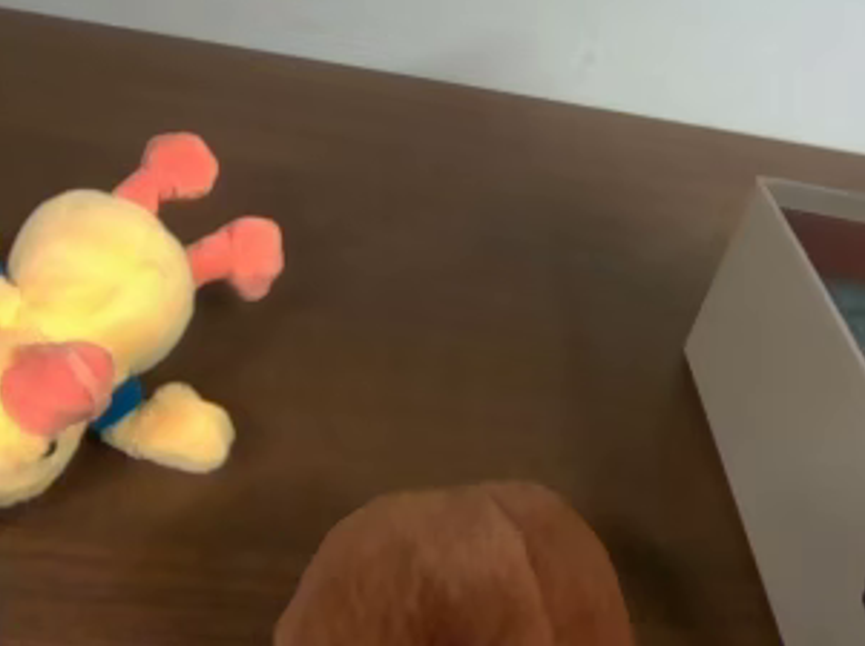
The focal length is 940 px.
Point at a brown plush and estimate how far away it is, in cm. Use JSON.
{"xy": [455, 627], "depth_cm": 18.8}
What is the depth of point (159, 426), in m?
0.299
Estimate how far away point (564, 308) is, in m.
0.431
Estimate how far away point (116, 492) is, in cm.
29.5
